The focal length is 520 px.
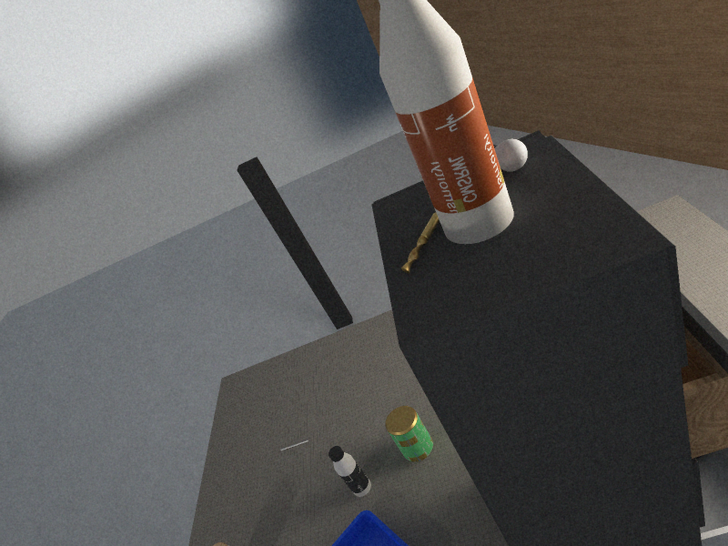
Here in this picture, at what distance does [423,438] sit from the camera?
112.1cm

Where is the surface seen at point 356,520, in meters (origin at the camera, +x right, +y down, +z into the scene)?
(-0.016, 0.503, 1.053)

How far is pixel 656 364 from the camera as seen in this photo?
1.625 ft

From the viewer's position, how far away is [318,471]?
4.066ft

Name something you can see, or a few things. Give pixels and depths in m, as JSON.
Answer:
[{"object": "bulb", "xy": [510, 155], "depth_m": 0.587}, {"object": "bottle", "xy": [349, 471], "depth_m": 1.091}, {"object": "can", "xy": [409, 433], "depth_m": 1.089}]

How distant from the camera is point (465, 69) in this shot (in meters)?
0.452

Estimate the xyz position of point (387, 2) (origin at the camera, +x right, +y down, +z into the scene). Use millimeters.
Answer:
(19, -222, 426)

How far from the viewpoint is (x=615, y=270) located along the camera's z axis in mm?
429

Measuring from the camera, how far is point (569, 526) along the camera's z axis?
64.6 centimetres

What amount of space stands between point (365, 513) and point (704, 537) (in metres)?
0.593

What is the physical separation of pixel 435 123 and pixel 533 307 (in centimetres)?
18.2

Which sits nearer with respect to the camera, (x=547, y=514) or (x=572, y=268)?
(x=572, y=268)

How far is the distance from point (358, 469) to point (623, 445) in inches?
26.18

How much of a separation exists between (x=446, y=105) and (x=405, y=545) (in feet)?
2.751

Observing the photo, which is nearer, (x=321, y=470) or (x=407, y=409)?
(x=407, y=409)

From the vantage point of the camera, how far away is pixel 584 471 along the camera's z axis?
22.98 inches

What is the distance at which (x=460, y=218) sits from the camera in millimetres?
520

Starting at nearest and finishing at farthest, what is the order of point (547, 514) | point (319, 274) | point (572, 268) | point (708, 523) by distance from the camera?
point (572, 268)
point (547, 514)
point (708, 523)
point (319, 274)
